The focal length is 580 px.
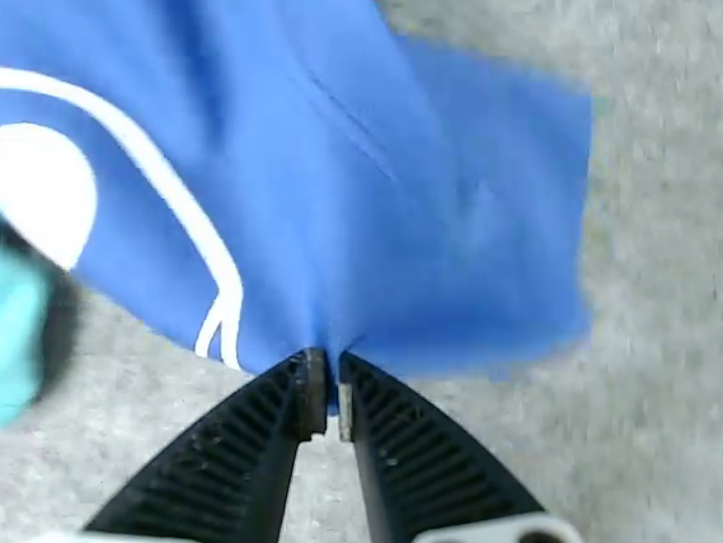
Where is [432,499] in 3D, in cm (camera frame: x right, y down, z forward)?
(1.0, 3.3, 8.5)

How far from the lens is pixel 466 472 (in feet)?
0.296

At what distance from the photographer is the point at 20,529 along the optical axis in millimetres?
254

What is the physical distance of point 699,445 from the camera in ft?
0.827

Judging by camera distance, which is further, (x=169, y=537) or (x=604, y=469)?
(x=604, y=469)

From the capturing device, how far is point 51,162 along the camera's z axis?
18.9 cm

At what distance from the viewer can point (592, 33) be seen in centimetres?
21.3

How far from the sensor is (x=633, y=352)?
240 mm

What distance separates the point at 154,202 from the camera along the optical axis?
0.191 metres

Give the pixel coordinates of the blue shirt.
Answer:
[405, 165]

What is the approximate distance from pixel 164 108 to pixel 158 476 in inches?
5.26

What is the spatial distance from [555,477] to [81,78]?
0.241m

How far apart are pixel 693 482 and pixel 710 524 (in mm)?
26

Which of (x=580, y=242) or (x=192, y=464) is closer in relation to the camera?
(x=192, y=464)

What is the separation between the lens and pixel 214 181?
191mm

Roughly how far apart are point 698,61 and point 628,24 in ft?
0.095

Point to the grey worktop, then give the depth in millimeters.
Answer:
[672, 357], 241 millimeters

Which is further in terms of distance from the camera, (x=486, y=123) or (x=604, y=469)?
(x=604, y=469)

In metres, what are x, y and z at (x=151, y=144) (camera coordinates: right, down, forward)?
(-0.069, -0.042, 0.190)
